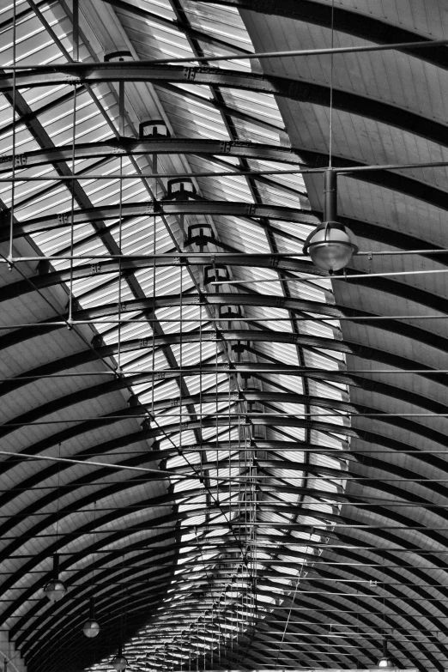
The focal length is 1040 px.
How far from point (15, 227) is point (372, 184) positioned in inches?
401

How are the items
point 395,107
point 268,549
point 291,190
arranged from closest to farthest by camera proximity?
point 395,107, point 291,190, point 268,549

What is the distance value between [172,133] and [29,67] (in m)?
12.8

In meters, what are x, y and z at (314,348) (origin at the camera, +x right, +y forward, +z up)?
(3.42, 39.31, -0.49)

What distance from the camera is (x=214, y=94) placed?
25.5 metres

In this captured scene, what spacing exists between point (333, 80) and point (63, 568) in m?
42.2

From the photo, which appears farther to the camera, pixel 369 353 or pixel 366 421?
pixel 366 421

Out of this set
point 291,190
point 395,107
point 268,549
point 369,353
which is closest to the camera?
point 395,107

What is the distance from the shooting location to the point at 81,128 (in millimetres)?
28156

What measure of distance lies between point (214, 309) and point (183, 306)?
1.17m

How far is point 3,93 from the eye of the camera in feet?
82.7

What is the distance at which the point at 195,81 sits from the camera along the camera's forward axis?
2242cm

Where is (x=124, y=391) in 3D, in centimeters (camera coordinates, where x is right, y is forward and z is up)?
(-417, 4331, -232)

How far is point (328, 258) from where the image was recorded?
1377 centimetres

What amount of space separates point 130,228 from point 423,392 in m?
12.4

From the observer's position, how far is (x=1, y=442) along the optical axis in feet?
138

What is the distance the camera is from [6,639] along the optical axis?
62.5 m

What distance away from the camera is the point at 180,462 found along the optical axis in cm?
5291

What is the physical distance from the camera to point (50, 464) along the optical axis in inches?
1858

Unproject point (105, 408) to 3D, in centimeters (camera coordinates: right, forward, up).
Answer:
(-502, 4422, -307)

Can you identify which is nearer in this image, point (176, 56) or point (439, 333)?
point (176, 56)

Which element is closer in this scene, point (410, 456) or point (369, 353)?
point (369, 353)

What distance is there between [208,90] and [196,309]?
555 inches
